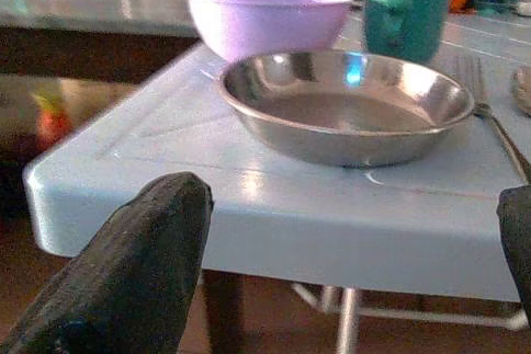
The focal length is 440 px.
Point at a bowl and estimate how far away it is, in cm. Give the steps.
Location: (245, 20)
Edge pixels: (194, 23), (346, 17)
Apparent span = √((346 - 194)² + (23 - 17)²) = 152 px
Real span ≈ 12.2 cm
Distance from the camera = focal length · real span / apparent span = 440 · 12.2 / 152 = 35.3 cm
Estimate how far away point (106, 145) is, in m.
0.247
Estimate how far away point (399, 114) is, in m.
0.292
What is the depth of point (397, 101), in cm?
30.7
